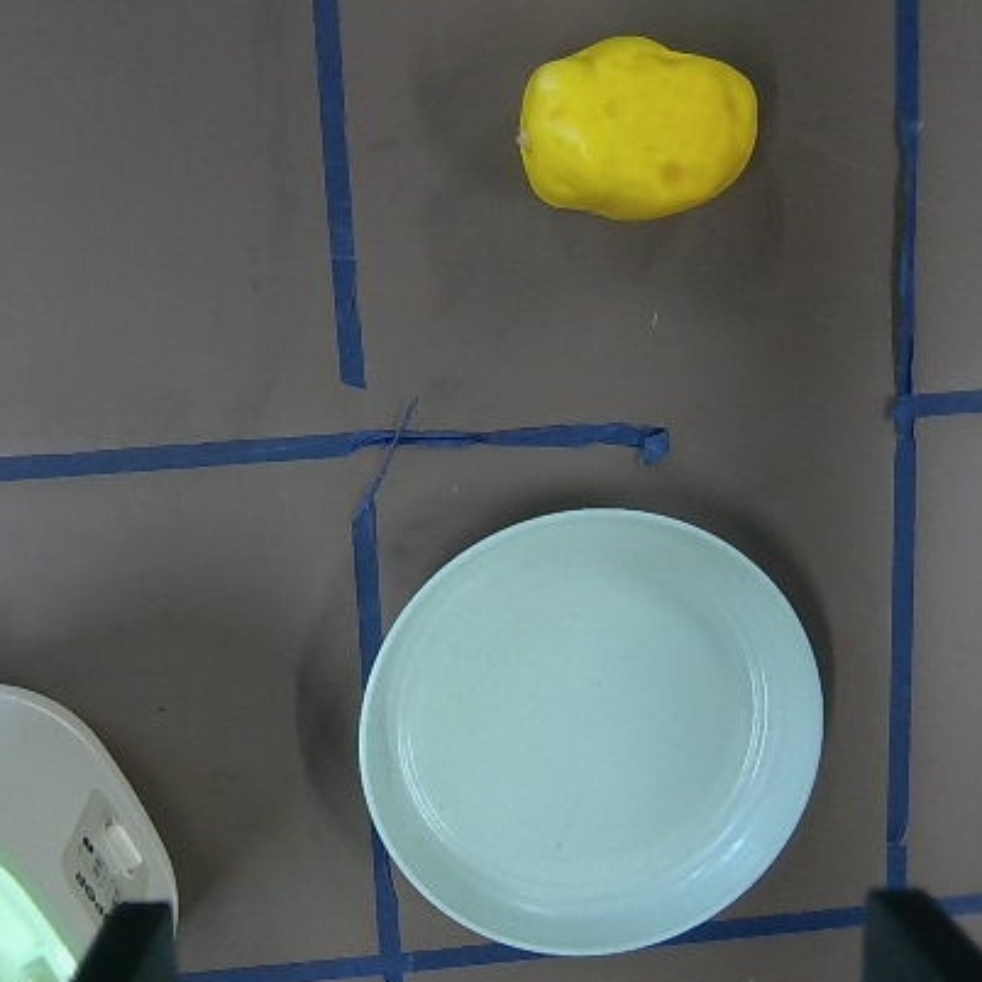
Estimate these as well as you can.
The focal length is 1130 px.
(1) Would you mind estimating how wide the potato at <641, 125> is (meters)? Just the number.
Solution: 0.090
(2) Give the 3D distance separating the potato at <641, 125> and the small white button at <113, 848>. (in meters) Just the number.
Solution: 0.325
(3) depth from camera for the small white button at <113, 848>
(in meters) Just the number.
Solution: 0.409
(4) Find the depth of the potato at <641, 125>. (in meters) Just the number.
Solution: 0.411
